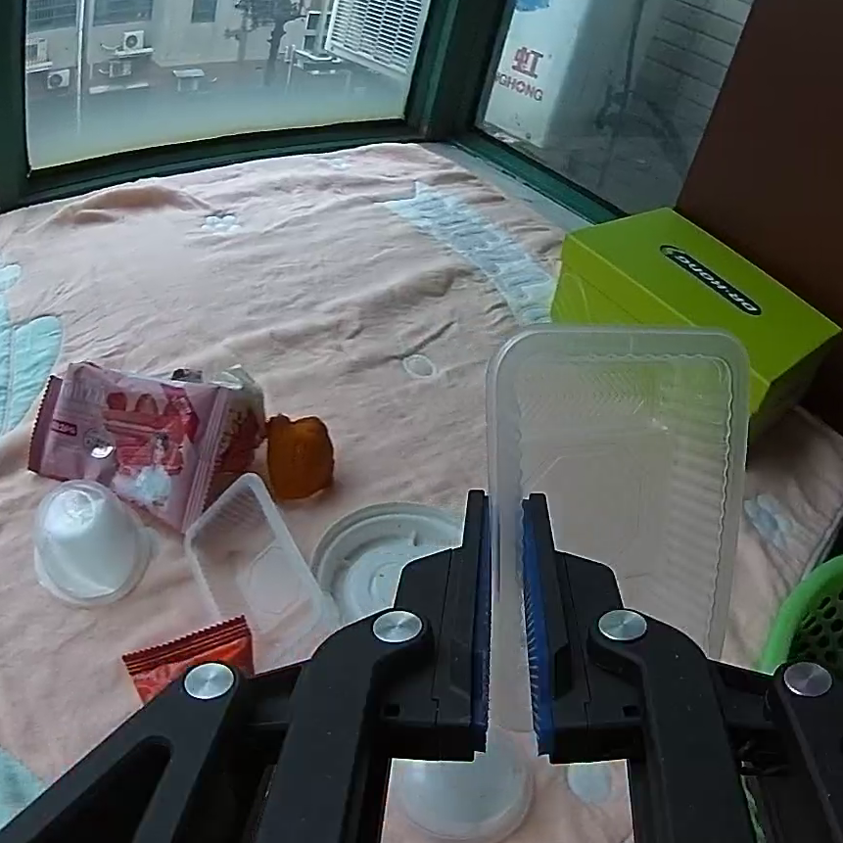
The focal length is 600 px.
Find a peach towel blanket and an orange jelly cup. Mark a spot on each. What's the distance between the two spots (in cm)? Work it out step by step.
Peach towel blanket: pixel (9, 302), depth ≈ 37.4 cm
Orange jelly cup: pixel (303, 458), depth ≈ 31.5 cm
Difference in the image plane ≈ 31.2 cm
Depth difference = 37.4 - 31.5 = 5.9 cm
Total distance = √(difference in the image plane² + depth difference²) = √(31.2² + 5.9²) = 31.8 cm
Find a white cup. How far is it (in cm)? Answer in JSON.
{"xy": [88, 540], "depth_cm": 23.4}
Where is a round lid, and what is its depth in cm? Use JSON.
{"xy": [372, 556], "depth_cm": 30.4}
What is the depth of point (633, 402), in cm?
12.8
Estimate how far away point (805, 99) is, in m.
0.43
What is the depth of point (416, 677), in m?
0.07
